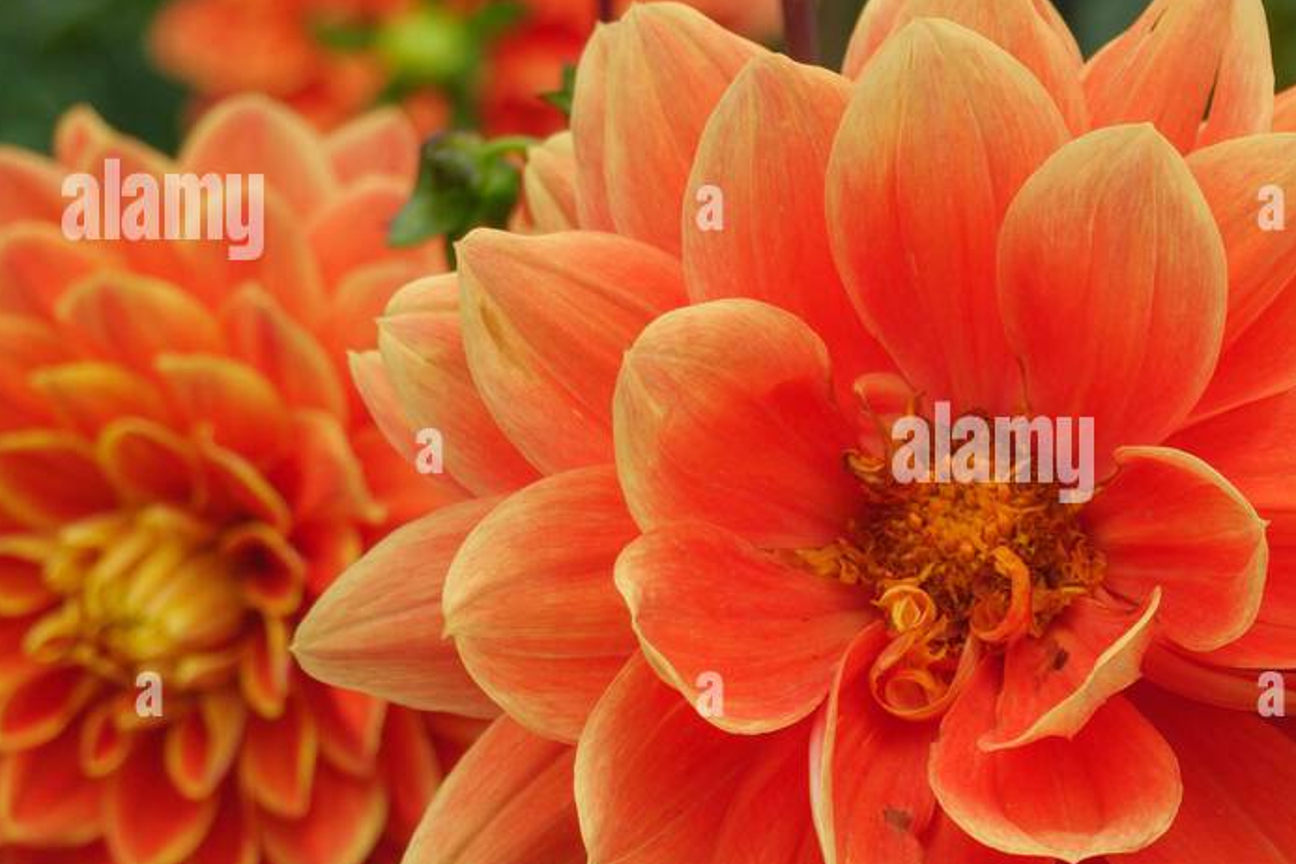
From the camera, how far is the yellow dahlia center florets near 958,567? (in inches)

Approximately 14.2 inches

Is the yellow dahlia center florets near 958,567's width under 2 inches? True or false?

True

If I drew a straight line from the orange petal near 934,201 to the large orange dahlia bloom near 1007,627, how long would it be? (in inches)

Approximately 1.6 inches

